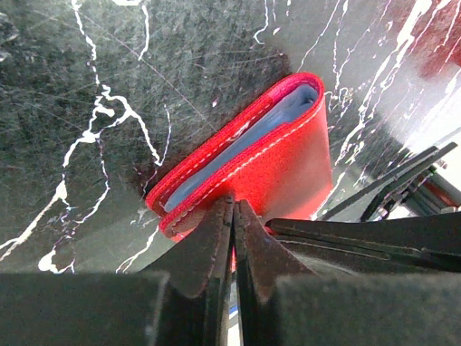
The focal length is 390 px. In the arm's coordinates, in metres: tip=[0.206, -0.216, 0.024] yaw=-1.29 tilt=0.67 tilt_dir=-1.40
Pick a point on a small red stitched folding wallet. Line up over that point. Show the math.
Small red stitched folding wallet: pixel (262, 162)
Where the gripper would land: (209, 178)
Offset right in the image ≈ 0.013 m
Offset up in the image ≈ 0.017 m
Image right, in the arm's axes = (cos(yaw), sin(yaw)) = (cos(-1.29), sin(-1.29)) = (0.277, -0.961)
Image up, in the arm's axes = (-sin(yaw), cos(yaw)) = (0.961, 0.277)
Move = offset right × image right + offset up × image up = 0.013 × (0.277, -0.961) + 0.017 × (0.961, 0.277) = (0.020, -0.008) m
Goal = tip + move = (0.206, -0.216) + (0.020, -0.008) = (0.226, -0.224) m
Distance to move = √(0.020² + (-0.008)²) = 0.022 m
Already lined up (within 0.02 m)? 0.022 ≥ 0.02, so no
